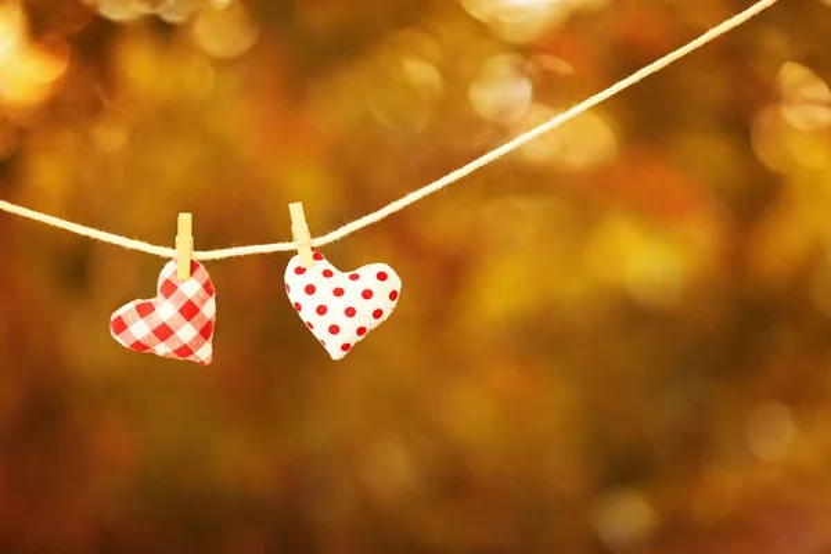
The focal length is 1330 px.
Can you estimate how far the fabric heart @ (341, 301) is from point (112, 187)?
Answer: Around 18.6 cm.
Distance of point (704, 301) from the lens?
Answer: Around 79.9 cm.
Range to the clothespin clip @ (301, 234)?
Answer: Around 72.9 cm.
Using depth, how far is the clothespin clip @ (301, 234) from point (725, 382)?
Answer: Around 27.4 cm.
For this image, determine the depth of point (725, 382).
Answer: Around 80.3 cm.
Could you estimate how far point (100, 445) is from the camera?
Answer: Around 83.4 cm.
